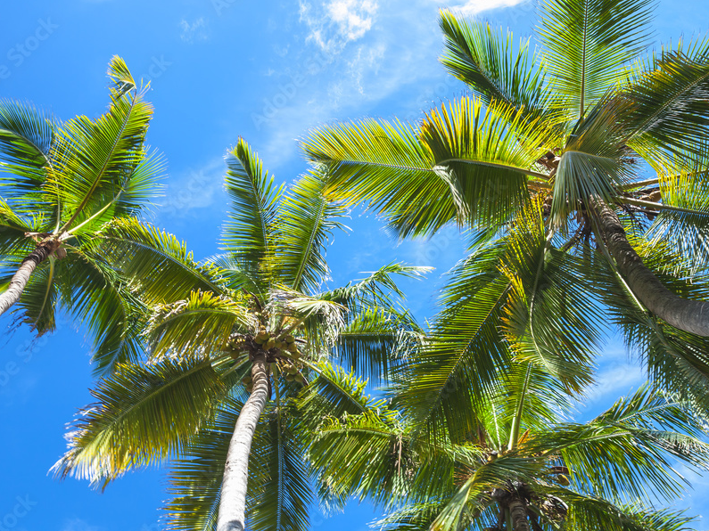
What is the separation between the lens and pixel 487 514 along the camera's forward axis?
981 cm

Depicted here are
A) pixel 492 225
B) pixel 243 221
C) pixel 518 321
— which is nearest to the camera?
pixel 518 321

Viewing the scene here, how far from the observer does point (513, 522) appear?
8.62 metres

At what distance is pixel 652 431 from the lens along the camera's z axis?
875cm

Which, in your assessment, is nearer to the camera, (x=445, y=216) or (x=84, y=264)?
(x=445, y=216)

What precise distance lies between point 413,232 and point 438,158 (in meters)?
1.34

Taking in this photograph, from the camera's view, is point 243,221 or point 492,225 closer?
point 492,225

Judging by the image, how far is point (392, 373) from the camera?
8468 millimetres

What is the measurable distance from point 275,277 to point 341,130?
363cm

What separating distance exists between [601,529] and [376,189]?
5543mm

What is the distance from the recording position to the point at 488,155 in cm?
757

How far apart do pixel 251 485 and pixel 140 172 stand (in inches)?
256

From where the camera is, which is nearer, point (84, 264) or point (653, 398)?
point (653, 398)

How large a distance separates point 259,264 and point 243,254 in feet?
1.18

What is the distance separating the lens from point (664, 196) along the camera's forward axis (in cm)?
787

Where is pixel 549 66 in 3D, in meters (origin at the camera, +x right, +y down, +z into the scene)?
(2.97, -3.03, 9.12)

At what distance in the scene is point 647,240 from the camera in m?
8.48

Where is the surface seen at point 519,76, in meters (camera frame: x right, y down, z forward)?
(2.60, -2.99, 9.47)

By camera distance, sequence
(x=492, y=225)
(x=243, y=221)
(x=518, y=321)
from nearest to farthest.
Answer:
(x=518, y=321)
(x=492, y=225)
(x=243, y=221)

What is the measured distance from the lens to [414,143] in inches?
304

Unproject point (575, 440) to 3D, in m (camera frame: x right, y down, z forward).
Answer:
(3.15, 2.49, 8.62)

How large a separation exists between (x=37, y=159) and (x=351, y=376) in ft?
23.8

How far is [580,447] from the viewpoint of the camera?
896 cm
